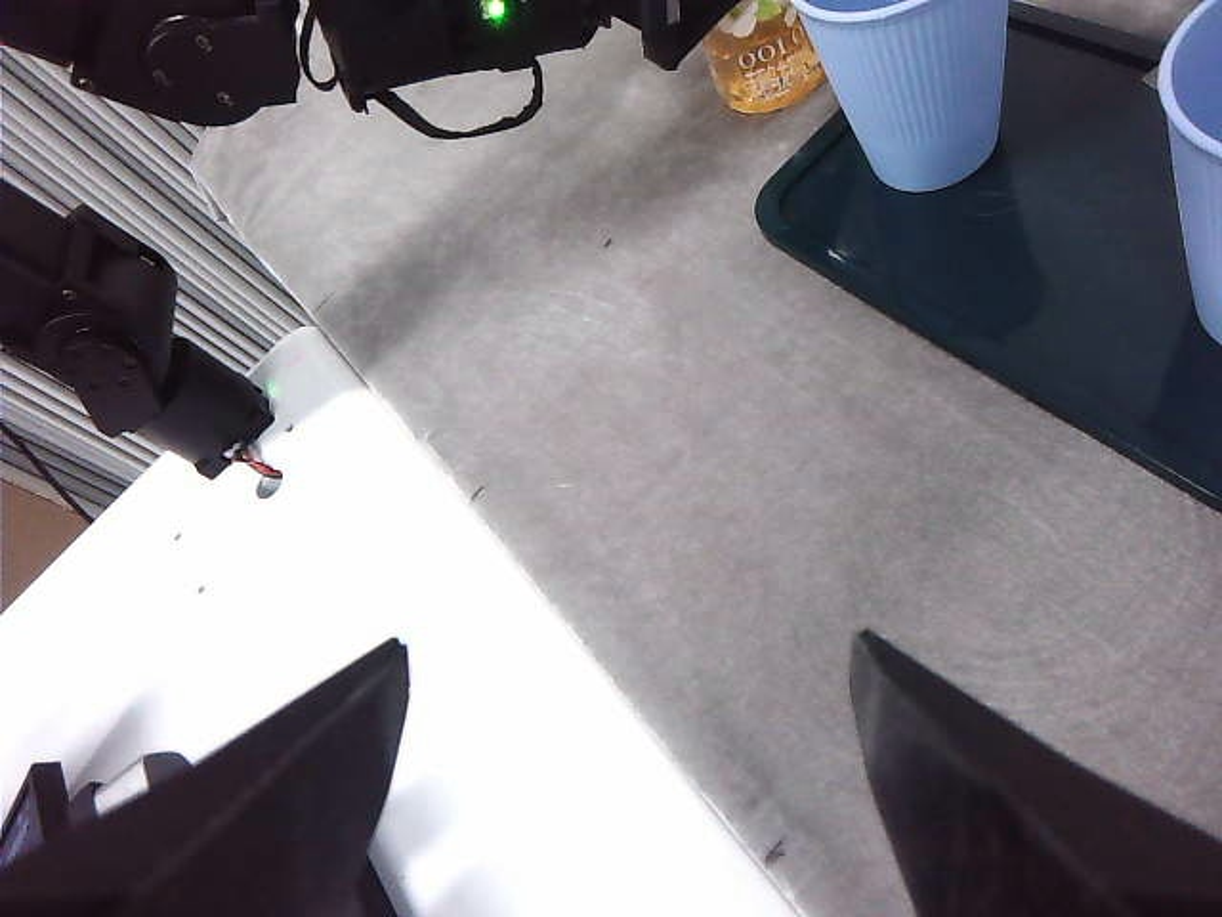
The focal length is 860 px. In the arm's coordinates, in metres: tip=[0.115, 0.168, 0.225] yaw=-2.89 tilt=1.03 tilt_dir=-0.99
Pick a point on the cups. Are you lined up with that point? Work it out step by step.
Cups: pixel (915, 86)
Where the gripper would land, going straight down: (925, 866)
Gap right in the picture ≈ 0.058 m
Gap up in the picture ≈ 0.260 m
Picture right, in the arm's axes = (cos(yaw), sin(yaw)) = (cos(-2.89), sin(-2.89)) = (-0.969, -0.249)
Picture up, in the arm's axes = (-sin(yaw), cos(yaw)) = (0.249, -0.969)
Move = gap right × picture right + gap up × picture up = 0.058 × (-0.969, -0.249) + 0.260 × (0.249, -0.969) = (0.009, -0.266) m
Goal = tip + move = (0.115, 0.168) + (0.009, -0.266) = (0.124, -0.098) m
Length of the move = √(0.009² + (-0.266)²) = 0.266 m
Lined up (within 0.02 m)? 0.266 ≥ 0.02, so no
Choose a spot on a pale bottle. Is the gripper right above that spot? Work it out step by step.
Pale bottle: pixel (764, 65)
Where the gripper would land, going straight down: (925, 866)
Gap right in the picture ≈ -0.005 m
Gap up in the picture ≈ 0.362 m
Picture right, in the arm's axes = (cos(yaw), sin(yaw)) = (cos(-2.89), sin(-2.89)) = (-0.969, -0.249)
Picture up, in the arm's axes = (-sin(yaw), cos(yaw)) = (0.249, -0.969)
Move = gap right × picture right + gap up × picture up = -0.005 × (-0.969, -0.249) + 0.362 × (0.249, -0.969) = (0.095, -0.350) m
Goal = tip + move = (0.115, 0.168) + (0.095, -0.350) = (0.210, -0.182) m
Length of the move = √(0.095² + (-0.350)²) = 0.363 m
Lined up (within 0.02 m)? 0.363 ≥ 0.02, so no
